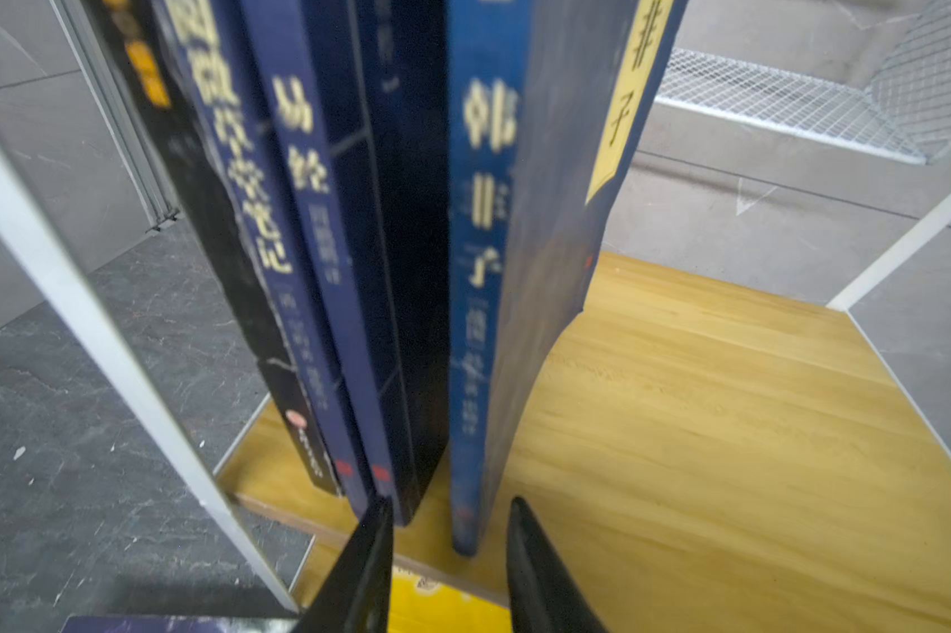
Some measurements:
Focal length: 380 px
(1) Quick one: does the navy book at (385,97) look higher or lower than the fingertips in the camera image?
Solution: higher
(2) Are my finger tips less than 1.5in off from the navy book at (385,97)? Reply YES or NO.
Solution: NO
